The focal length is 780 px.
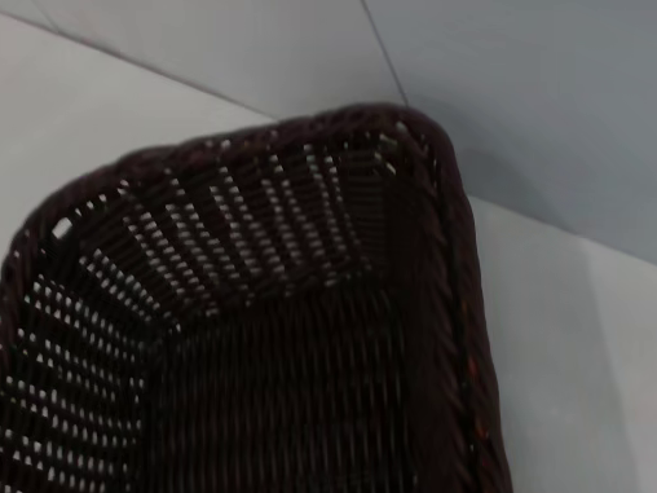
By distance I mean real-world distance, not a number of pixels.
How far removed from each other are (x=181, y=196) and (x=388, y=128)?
0.392 ft

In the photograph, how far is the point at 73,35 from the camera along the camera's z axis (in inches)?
26.72

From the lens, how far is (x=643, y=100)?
0.299m

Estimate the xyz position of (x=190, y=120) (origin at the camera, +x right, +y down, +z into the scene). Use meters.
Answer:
(-0.102, -0.093, 0.582)

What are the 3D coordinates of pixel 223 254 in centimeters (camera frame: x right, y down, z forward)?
(-6.0, 0.4, 44.3)

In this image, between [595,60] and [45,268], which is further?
[45,268]

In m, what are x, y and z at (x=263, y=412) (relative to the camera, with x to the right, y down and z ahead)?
(-0.035, 0.089, 0.421)

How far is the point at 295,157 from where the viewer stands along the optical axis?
387 millimetres

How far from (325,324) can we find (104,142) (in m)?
0.269

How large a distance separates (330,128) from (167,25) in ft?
0.679

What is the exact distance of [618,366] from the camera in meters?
0.375

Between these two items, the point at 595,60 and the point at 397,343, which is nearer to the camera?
the point at 595,60

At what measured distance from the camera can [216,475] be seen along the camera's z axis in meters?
0.410

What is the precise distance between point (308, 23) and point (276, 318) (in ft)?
0.545

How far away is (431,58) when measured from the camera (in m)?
0.363

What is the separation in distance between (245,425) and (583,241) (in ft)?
0.674

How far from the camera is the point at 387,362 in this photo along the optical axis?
41.2 centimetres

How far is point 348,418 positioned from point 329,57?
191 mm

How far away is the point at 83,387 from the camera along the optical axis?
1.368 ft

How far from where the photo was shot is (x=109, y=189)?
406mm
